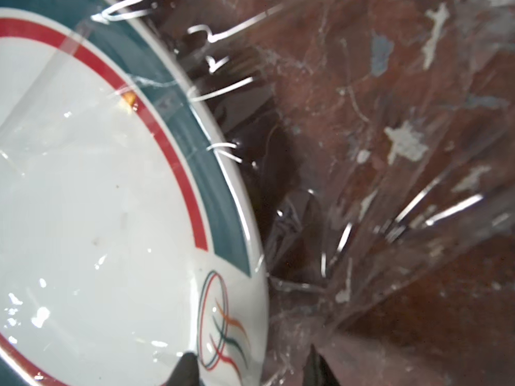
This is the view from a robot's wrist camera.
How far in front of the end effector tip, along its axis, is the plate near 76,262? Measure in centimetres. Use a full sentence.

Only counting the approach direction, the plate near 76,262 is forward of the fingertip plane by 3.9 cm.

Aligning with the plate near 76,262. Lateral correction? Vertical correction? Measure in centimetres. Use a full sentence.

Lining up the fingers on the plate near 76,262 means moving them 6.6 cm left and 0.0 cm up.

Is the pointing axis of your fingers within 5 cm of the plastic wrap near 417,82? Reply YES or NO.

NO

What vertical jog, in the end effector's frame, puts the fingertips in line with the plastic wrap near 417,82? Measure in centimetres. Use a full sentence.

The gripper's vertical error to the plastic wrap near 417,82, expressed in its own frame, is 6.8 cm up.

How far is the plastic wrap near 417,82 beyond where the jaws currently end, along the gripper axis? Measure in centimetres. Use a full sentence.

To be level with the plastic wrap near 417,82, the gripper must still advance 1.9 cm.

